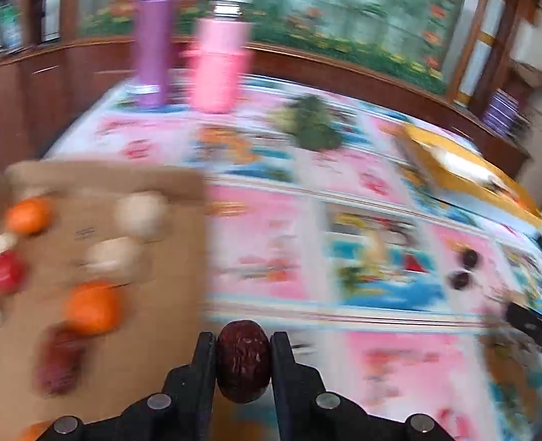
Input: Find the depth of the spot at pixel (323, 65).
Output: ~46.6 inches
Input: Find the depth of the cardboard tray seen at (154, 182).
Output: ~10.0 inches
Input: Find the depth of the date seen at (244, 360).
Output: ~4.2 inches
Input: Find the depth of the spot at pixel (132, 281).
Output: ~7.8 inches
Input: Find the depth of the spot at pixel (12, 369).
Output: ~4.9 inches
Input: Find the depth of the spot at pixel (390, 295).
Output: ~9.8 inches
